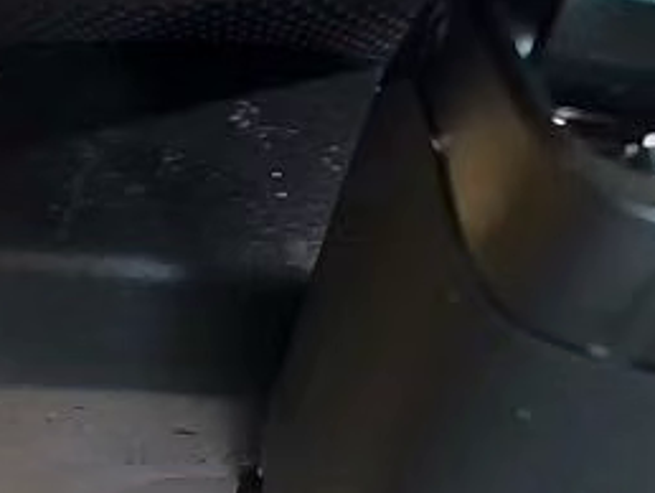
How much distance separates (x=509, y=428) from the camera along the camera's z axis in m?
0.058

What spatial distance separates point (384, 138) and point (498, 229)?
0.52 inches

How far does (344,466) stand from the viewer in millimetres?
67

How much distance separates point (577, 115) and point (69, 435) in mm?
57

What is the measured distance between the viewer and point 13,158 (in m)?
0.071

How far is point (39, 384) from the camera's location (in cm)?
7.4

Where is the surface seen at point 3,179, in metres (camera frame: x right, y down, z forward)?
(-0.031, -0.006, 0.070)

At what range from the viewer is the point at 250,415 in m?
0.077

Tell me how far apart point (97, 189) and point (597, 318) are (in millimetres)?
44

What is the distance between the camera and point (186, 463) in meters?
0.081

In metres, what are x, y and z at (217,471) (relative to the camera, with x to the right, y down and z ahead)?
(-0.012, 0.024, 0.082)

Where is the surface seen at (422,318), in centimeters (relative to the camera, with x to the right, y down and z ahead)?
(0.7, 0.5, 5.8)

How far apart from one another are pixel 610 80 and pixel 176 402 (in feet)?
0.157

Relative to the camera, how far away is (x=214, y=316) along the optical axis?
2.75 inches

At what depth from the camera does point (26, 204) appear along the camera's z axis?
0.069 metres

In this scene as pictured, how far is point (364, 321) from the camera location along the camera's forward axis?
0.063m
